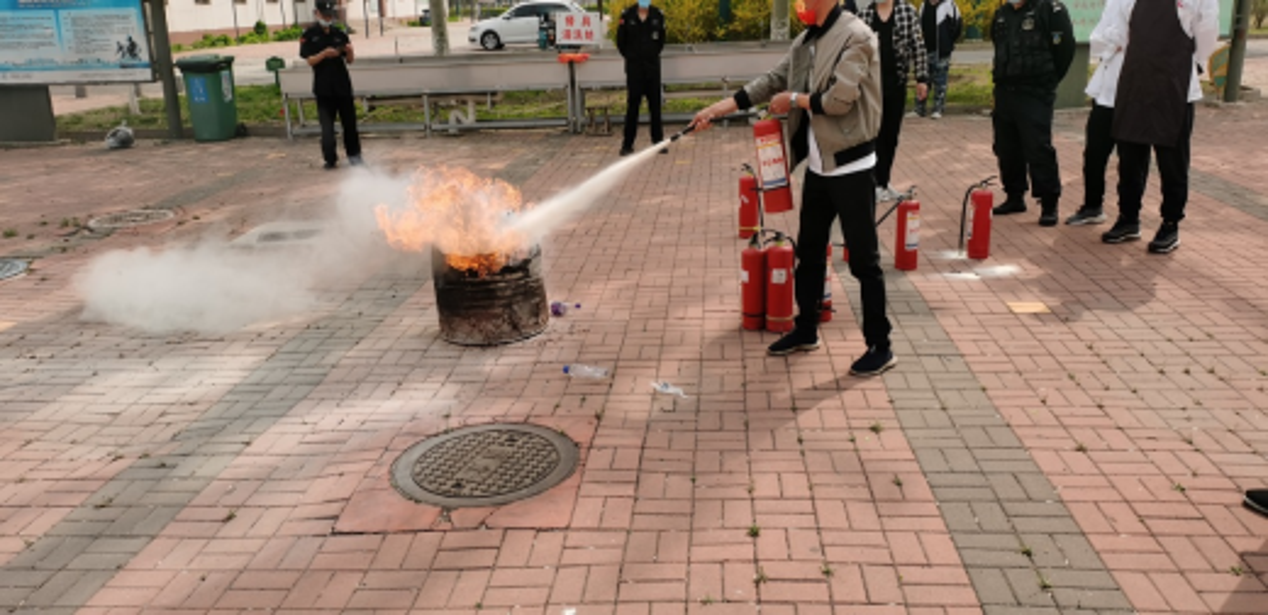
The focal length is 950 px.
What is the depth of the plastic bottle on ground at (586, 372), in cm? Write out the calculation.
Edges: (562, 369), (609, 375)
True size ≈ 27.6 cm
Size in the image = √((609 - 562)² + (375 - 369)²) = 47 px
Depth = focal length × true size / size in the image = 950 × 27.6 / 47 = 557.9 cm
